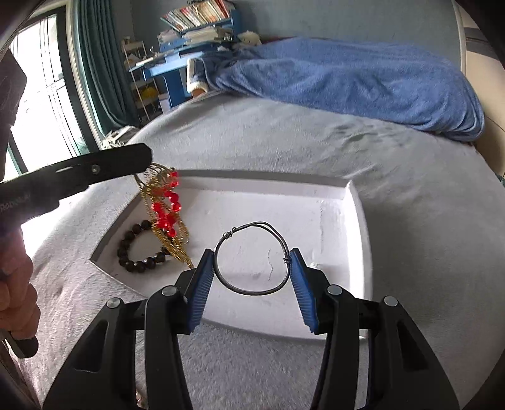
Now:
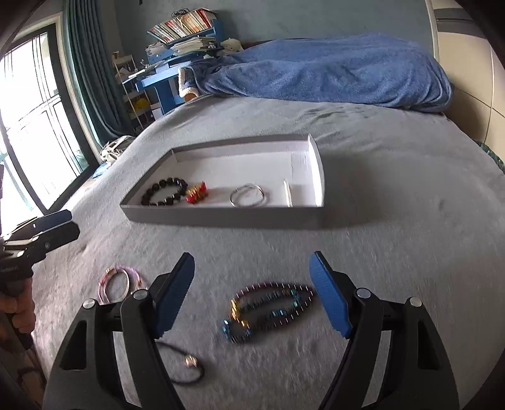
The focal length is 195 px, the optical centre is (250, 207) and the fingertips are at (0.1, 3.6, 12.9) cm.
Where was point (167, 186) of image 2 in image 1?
[150, 230]
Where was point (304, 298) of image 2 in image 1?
out of view
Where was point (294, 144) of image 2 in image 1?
[325, 189]
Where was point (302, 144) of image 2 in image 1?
[336, 191]
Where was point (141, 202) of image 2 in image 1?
[117, 252]
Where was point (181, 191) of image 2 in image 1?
[166, 247]
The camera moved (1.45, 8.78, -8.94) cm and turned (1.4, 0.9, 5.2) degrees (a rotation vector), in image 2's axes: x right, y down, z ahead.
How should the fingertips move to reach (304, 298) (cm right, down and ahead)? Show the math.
In image 1: out of view, so can't triangulate
Estimated depth ≈ 15.6 cm
Right of the camera ≈ 4.9 cm
Down from the camera ≈ 8.2 cm
From the fingertips = (right, down, depth) - fingertips = (4.9, 8.2, 15.6) - (0.1, 3.6, 12.9) = (4.8, 4.6, 2.7) cm
Between the fingers? no
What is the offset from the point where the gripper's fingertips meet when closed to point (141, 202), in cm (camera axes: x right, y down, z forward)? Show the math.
In image 1: (117, 252)
Lens distortion: too large to triangulate
Estimated depth ≈ 30.1 cm
Right of the camera ≈ -18.9 cm
Down from the camera ≈ -0.8 cm
From the fingertips = (right, down, depth) - fingertips = (-18.9, -0.8, 30.1) - (0.1, 3.6, 12.9) = (-19.0, -4.4, 17.2) cm
Between the fingers? no
